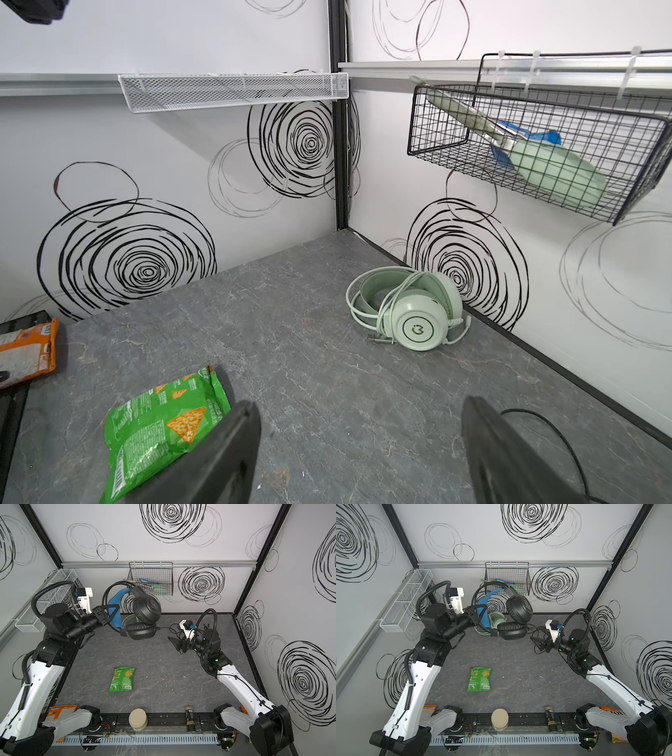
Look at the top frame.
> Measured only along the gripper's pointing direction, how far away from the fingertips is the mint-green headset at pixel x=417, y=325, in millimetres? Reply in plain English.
The axial distance from the jaws to the mint-green headset at pixel x=417, y=325 is 307mm.
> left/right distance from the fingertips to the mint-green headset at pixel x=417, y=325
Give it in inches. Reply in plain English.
With respect to the gripper tips, the lateral displacement of the mint-green headset at pixel x=417, y=325 is 4.0in right.
